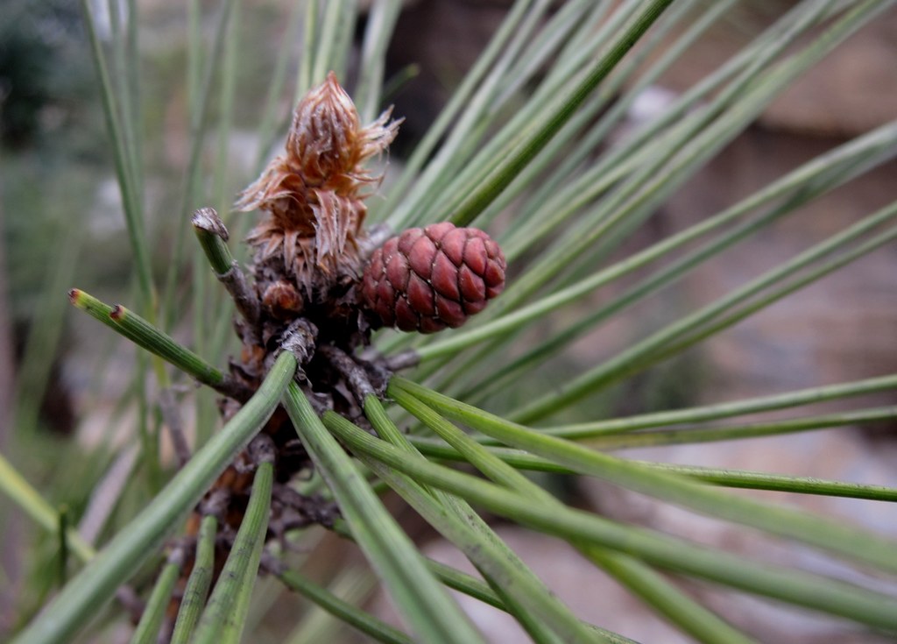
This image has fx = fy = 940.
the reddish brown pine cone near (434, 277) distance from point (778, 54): 5.9 cm.
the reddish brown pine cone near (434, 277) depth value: 9.6 cm.
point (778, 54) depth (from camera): 12.1 cm.
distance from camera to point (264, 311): 10.2 cm.
